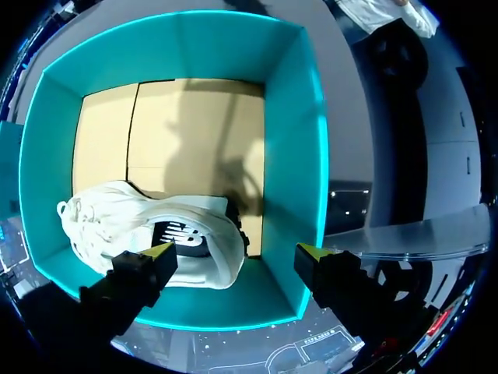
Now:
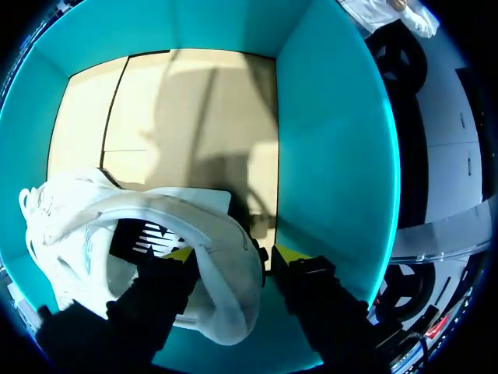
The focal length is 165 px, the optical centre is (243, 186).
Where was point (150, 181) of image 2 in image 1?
[168, 189]
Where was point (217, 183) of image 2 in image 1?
[220, 188]
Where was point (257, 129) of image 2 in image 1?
[249, 146]
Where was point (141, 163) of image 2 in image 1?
[161, 174]
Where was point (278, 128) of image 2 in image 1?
[267, 144]
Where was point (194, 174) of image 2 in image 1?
[203, 182]
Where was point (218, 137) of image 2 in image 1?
[219, 153]
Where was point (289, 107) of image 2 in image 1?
[274, 129]
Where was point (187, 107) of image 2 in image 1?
[195, 130]
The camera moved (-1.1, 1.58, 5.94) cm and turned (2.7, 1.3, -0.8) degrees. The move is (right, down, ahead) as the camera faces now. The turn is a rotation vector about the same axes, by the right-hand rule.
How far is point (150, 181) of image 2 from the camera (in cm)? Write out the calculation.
Match in image 1: (168, 189)
Lens distortion: too large to triangulate
Estimated depth ≈ 15.2 cm
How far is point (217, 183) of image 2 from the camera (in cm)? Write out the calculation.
Match in image 1: (220, 188)
Lens distortion: small
With the camera's turn undone = (220, 188) rotated by (-2.7, -1.3, 0.8) degrees = (216, 195)
Disparity in y = 195 − 183 = 12 px
Pixels from centre = 195 − 186 = 9 px
Depth = (focal length × move down − pixels from centre × move ahead) ÷ disparity = (165 × 1.58 − 9 × 5.94) ÷ 12 = (260.7 − 53.46) ÷ 12 = 207.24 ÷ 12 = 17.3 cm
